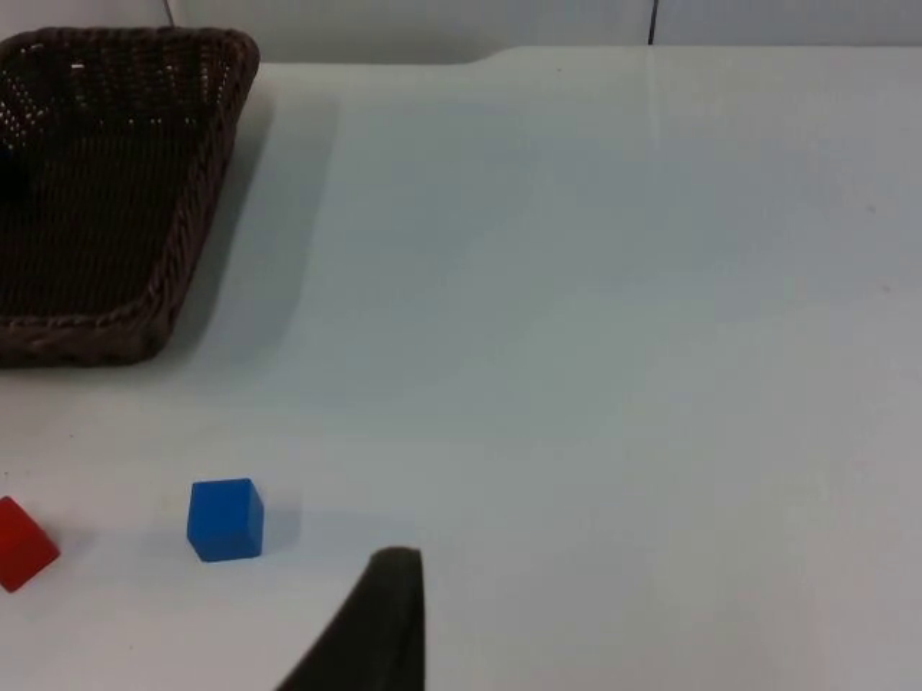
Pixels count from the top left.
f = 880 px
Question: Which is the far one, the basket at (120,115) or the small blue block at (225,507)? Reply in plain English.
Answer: The basket sits farther back.

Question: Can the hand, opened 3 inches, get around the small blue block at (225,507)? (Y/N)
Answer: Y

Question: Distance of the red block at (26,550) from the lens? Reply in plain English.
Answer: Around 16.6 inches.

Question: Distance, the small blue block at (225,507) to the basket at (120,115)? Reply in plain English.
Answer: approx 14.9 inches

